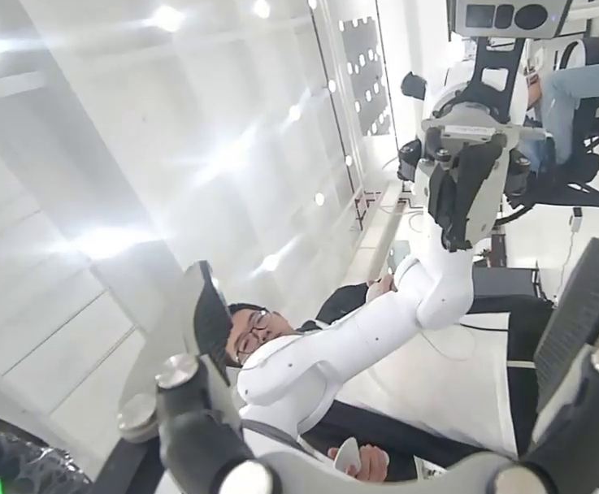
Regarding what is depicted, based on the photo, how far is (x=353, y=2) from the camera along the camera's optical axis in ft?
21.151

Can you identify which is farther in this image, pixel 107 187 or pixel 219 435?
pixel 107 187

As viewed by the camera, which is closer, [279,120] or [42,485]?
[42,485]

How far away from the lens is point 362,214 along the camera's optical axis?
7.535 metres

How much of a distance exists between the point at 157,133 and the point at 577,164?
15.217 ft

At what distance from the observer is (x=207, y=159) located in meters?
5.371

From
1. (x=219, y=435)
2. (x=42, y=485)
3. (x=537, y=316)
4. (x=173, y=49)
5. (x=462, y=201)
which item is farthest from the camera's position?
(x=173, y=49)

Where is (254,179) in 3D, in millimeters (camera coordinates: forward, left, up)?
(5861, 603, 1050)

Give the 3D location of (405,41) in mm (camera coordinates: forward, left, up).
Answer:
(6187, -1927, 3749)

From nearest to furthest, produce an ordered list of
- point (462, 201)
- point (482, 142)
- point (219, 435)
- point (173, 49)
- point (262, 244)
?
point (219, 435), point (462, 201), point (482, 142), point (173, 49), point (262, 244)

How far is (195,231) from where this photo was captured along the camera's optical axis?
528.2cm

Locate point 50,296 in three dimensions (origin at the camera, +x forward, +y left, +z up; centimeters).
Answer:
(447.1, 242.8, -50.2)

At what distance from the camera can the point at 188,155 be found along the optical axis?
520.8 cm

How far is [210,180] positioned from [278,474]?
5.542m

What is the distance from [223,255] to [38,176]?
6.841 ft

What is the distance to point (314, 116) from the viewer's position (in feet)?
21.530

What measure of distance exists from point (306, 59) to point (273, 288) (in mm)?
3997

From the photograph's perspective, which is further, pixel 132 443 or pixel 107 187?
pixel 107 187

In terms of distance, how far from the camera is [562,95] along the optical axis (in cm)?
178.7

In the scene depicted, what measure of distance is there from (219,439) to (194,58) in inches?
232.34

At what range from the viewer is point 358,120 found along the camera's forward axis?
7.097 m

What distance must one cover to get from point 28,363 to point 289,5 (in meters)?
6.086

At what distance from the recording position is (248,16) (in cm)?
576.0
